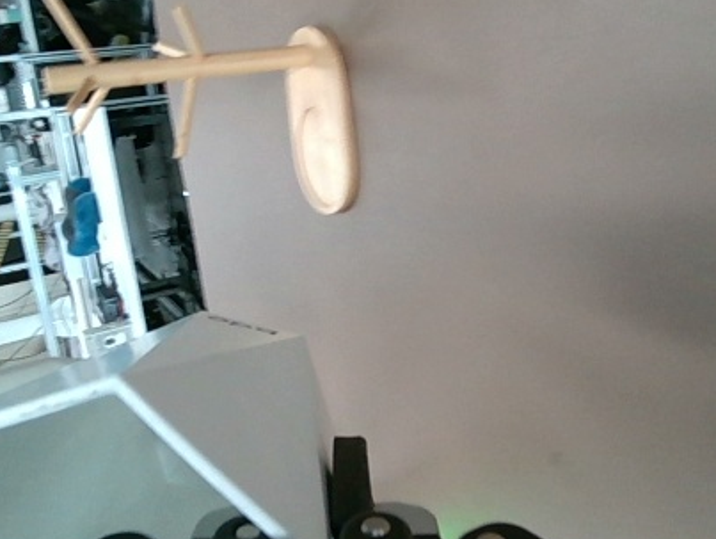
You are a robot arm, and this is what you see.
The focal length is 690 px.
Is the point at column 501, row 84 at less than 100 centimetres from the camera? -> Yes
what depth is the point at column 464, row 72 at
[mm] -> About 567 millimetres
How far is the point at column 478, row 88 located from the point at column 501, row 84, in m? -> About 0.029 metres
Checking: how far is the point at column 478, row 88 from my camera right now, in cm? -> About 55.6 centimetres
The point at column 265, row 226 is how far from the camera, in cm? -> About 109.4 centimetres
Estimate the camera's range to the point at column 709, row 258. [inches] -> About 16.0 inches
